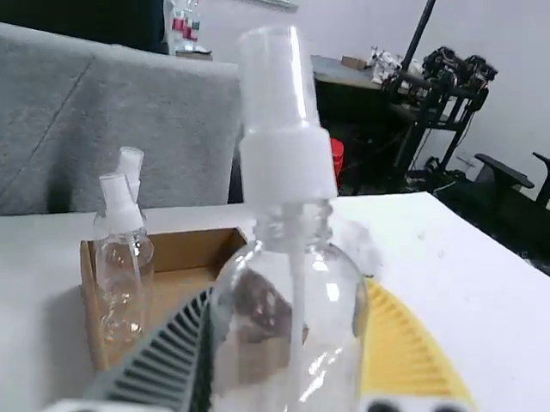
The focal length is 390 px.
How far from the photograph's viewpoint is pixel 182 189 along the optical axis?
49.9 centimetres

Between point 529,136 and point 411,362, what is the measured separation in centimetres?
249.3

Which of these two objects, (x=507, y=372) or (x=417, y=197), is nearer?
(x=507, y=372)

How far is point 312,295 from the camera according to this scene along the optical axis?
120 mm

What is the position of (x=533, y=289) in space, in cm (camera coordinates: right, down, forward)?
(35.5, 11.5, 53.8)

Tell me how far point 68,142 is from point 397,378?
0.403 meters

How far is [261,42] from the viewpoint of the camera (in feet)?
0.388

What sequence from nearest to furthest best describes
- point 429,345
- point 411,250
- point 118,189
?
point 429,345 < point 118,189 < point 411,250

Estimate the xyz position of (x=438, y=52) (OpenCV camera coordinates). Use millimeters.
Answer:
(735, -699, 1767)

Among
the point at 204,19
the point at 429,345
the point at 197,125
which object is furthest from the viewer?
the point at 204,19

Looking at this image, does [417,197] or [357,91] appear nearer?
[417,197]

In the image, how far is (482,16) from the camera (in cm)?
227.9

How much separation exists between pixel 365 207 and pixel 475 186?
1.394 meters

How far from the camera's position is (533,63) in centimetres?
209.4

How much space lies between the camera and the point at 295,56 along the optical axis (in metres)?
0.121

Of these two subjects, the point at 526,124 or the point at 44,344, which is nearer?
the point at 44,344

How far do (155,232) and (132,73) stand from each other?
183 mm

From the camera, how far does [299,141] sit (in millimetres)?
118

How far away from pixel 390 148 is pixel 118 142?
72.91 inches

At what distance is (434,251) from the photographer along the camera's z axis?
0.571 metres

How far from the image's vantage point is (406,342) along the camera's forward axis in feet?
0.400

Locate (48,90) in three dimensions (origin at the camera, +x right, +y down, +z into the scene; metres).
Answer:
(-0.214, -0.109, 0.366)

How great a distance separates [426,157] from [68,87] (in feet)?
7.612
